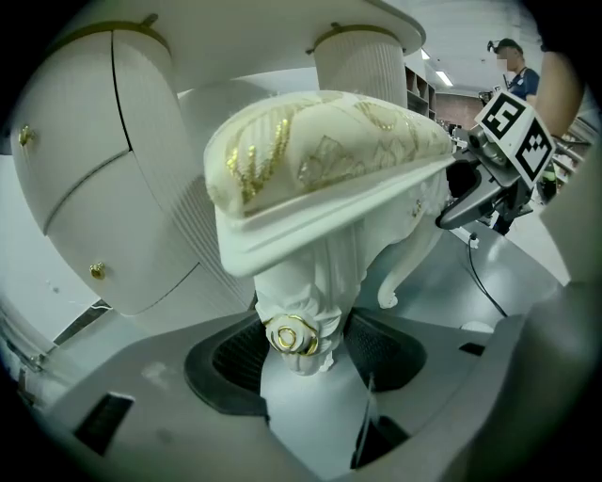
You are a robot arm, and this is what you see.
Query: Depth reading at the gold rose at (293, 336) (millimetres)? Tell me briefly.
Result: About 62 mm from the camera.
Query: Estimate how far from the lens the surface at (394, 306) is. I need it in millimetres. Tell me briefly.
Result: Somewhere near 336 mm.
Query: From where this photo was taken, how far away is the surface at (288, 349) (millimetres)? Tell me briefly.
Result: Around 62 mm.
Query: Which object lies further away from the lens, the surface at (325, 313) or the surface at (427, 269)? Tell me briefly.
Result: the surface at (427, 269)
